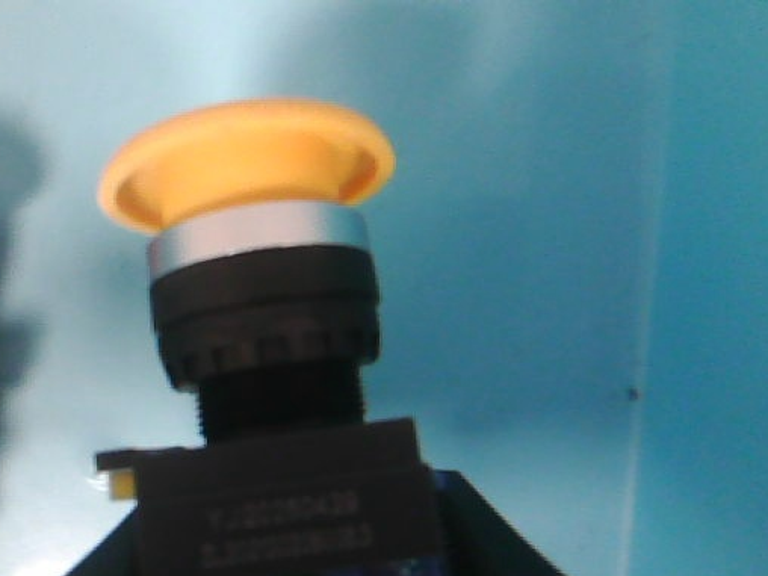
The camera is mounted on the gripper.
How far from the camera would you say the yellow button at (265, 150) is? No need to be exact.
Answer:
~0.10 meters.
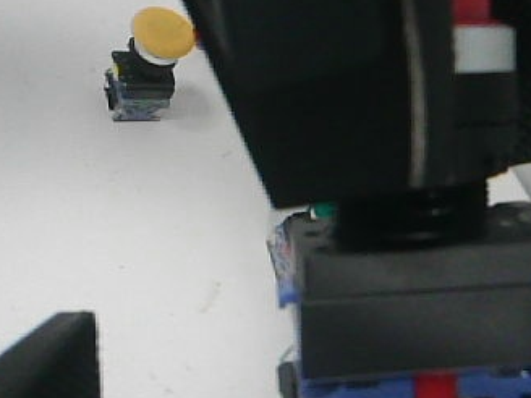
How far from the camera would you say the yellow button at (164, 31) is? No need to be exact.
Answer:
~0.47 meters.
